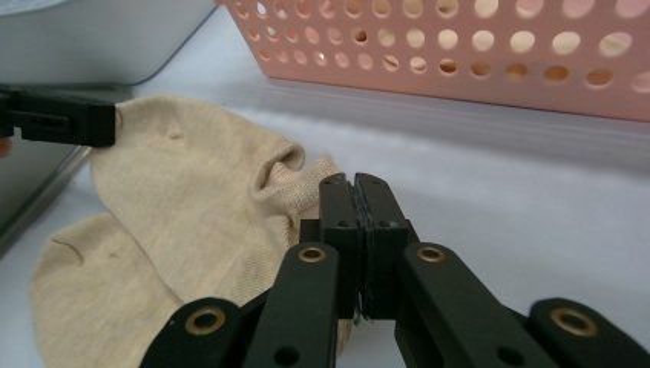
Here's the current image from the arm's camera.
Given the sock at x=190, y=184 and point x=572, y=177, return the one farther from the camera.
The sock at x=190, y=184.
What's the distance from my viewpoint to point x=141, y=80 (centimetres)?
29.5 cm.
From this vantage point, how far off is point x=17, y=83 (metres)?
0.357 m.
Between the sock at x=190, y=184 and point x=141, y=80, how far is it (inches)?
7.0 in.
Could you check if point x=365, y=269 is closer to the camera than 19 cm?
Yes.
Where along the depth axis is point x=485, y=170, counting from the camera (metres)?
0.149 m.
